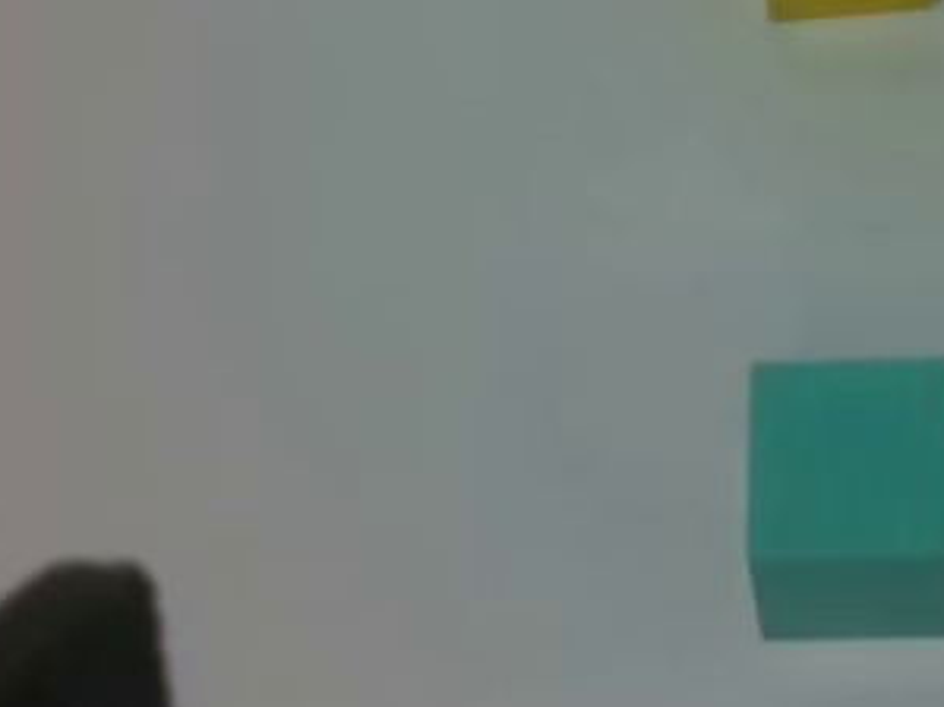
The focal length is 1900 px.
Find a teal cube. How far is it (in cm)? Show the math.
Position in the image: (860, 443)
Edge pixels: (858, 361), (863, 635)
Size in pixels = √((863 - 858)² + (635 - 361)²) = 274 px
True size ≈ 4.8 cm
Distance from the camera = focal length · true size / size in pixels = 1900 · 4.8 / 274 = 33.3 cm
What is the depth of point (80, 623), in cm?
10.6
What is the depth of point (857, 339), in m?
0.374
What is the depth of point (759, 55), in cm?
42.1
